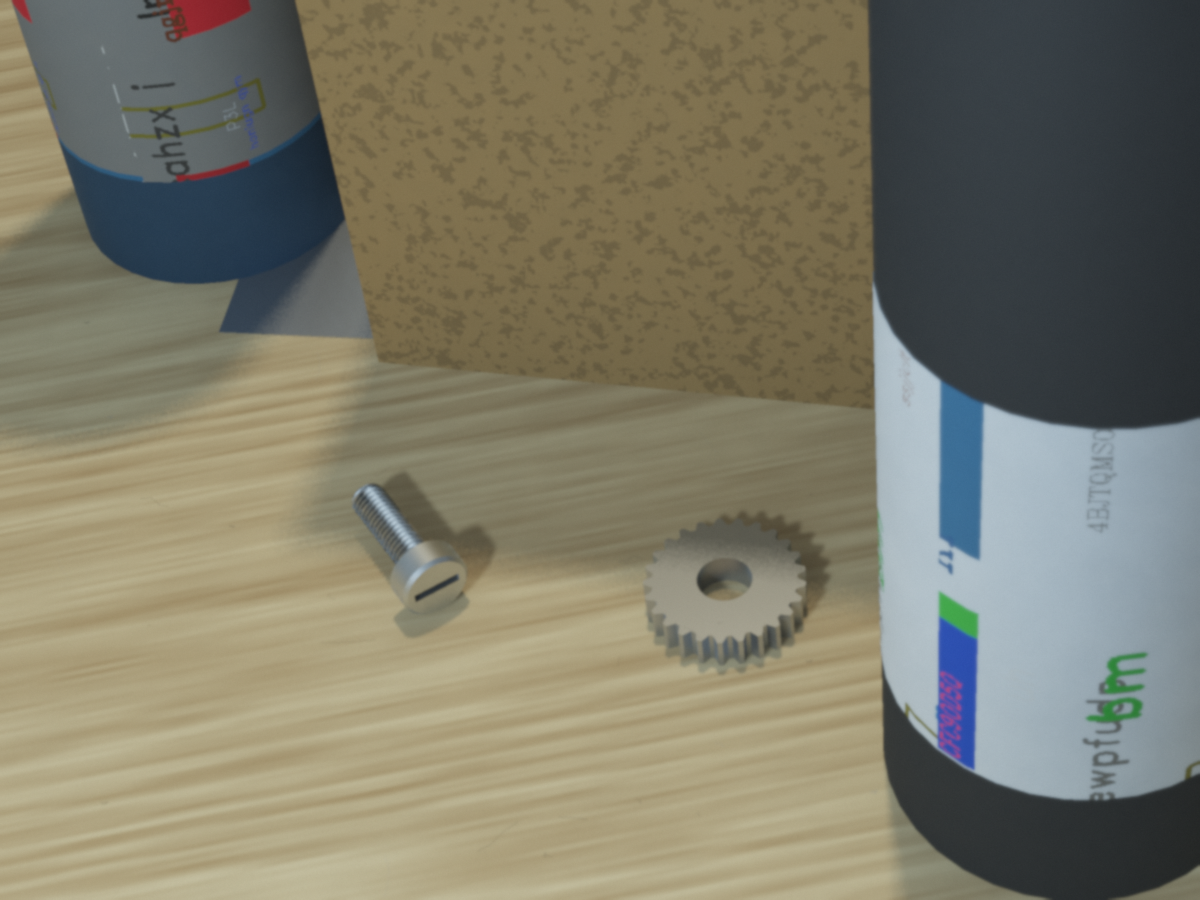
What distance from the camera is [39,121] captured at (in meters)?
0.784

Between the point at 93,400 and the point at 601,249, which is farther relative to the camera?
the point at 93,400

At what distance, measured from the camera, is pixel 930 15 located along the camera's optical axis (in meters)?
0.392

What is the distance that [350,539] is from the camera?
0.643 metres

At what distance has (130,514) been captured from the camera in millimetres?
658

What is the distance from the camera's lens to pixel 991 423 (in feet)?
1.454

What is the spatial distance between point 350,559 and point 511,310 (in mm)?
83

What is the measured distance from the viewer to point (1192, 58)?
1.232 ft

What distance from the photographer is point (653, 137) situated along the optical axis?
1.983ft

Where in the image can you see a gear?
(727, 619)

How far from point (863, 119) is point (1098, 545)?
0.542 ft

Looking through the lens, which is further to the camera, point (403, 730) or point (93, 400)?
point (93, 400)

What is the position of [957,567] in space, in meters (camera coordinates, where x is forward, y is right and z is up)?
(0.479, 0.071, -0.023)

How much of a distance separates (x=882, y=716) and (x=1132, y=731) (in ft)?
0.318

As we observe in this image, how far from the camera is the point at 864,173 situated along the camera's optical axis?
597 millimetres

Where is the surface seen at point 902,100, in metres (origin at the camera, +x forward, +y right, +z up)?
(0.410, 0.052, 0.060)

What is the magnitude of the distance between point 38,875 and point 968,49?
32.0cm

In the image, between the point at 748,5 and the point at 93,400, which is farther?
the point at 93,400
